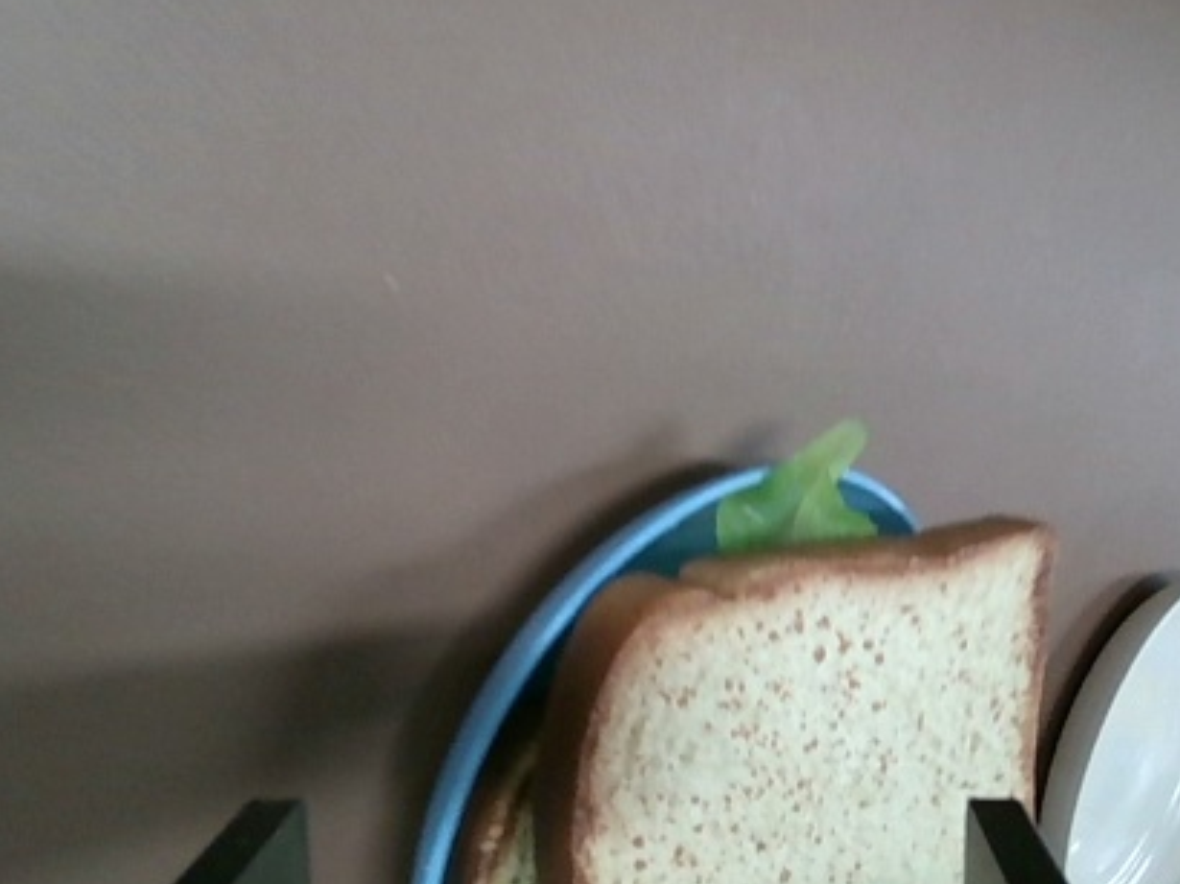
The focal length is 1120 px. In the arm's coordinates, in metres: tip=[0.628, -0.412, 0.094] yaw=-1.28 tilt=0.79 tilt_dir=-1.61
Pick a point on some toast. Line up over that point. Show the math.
Toast: pixel (775, 729)
Going straight down, the gripper lands at: (326, 591)
Offset right in the image: about 0.073 m
Offset up in the image: about -0.040 m
Image right, in the arm's axes = (cos(yaw), sin(yaw)) = (cos(-1.28), sin(-1.28)) = (0.287, -0.958)
Image up, in the arm's axes = (-sin(yaw), cos(yaw)) = (0.958, 0.287)
Move = offset right * image right + offset up * image up = 0.073 * (0.287, -0.958) + (-0.040) * (0.958, 0.287) = (-0.017, -0.081) m
Target = tip + move = (0.628, -0.412) + (-0.017, -0.081) = (0.611, -0.493) m
Length of the move = sqrt((-0.017)^2 + (-0.081)^2) = 0.083 m
Lined up before moving (within 0.02 m)? 0.083 >= 0.02, so no
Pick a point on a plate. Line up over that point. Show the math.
Plate: pixel (666, 537)
Going straight down, the gripper lands at: (326, 591)
Offset right in the image: about 0.075 m
Offset up in the image: about -0.006 m, ignoring height (the point only appears above the landing spot because of the viewpoint)
Image right, in the arm's axes = (cos(yaw), sin(yaw)) = (cos(-1.28), sin(-1.28)) = (0.287, -0.958)
Image up, in the arm's axes = (-sin(yaw), cos(yaw)) = (0.958, 0.287)
Move = offset right * image right + offset up * image up = 0.075 * (0.287, -0.958) + (-0.006) * (0.958, 0.287) = (0.016, -0.074) m
Target = tip + move = (0.628, -0.412) + (0.016, -0.074) = (0.644, -0.486) m
Length of the move = sqrt(0.016^2 + (-0.074)^2) = 0.076 m
Lined up before moving (within 0.02 m)? 0.076 >= 0.02, so no
